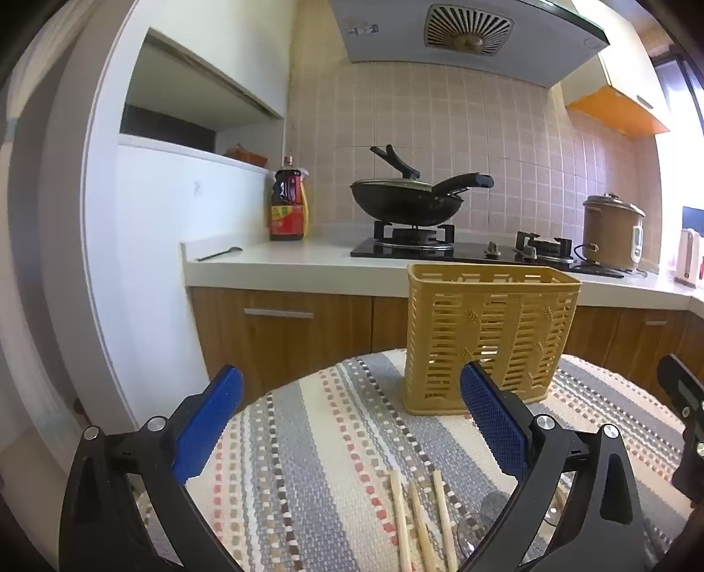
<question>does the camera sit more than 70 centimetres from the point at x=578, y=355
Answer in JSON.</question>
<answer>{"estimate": false}</answer>
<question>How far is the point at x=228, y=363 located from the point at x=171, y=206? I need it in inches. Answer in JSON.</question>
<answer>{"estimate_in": 14.7}</answer>
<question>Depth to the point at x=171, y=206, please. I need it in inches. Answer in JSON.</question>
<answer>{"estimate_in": 17.4}</answer>
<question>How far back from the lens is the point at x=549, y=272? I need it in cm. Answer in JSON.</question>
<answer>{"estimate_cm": 26.1}</answer>
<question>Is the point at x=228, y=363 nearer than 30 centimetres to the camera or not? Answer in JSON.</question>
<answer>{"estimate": false}</answer>
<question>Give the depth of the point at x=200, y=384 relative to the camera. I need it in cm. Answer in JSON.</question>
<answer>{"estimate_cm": 56.0}</answer>
